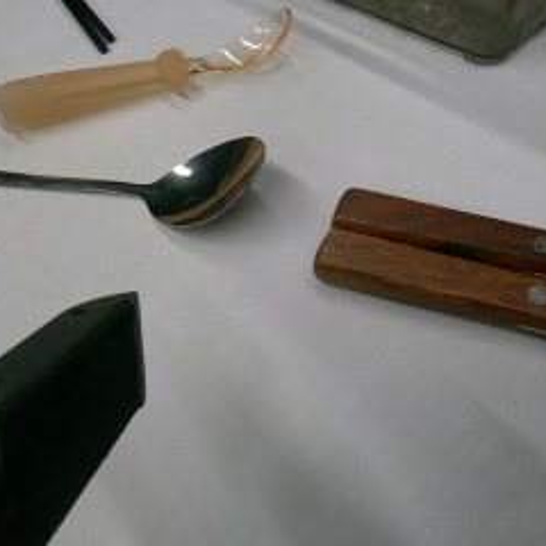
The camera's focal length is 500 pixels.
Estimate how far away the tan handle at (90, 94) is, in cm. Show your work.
Actual size ≈ 1.7 cm
Edges: (85, 68), (93, 110)
Size in the image = √((93 - 85)² + (110 - 68)²) = 43 px
Distance = focal length × actual size / size in the image = 500 × 1.7 / 43 = 19.8 cm
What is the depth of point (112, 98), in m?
0.206
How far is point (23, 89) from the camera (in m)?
0.197
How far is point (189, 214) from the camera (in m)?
0.154
